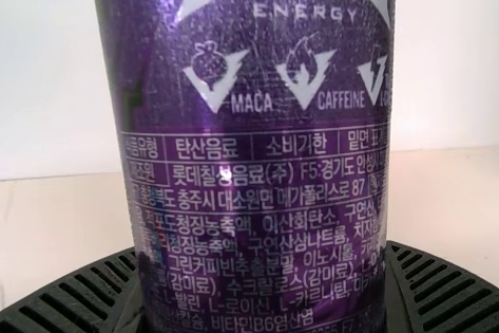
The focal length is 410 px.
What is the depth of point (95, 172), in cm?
27.0
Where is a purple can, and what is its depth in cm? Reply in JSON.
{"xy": [251, 75], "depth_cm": 6.5}
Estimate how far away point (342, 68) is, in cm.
7.0
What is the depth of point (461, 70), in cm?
27.7
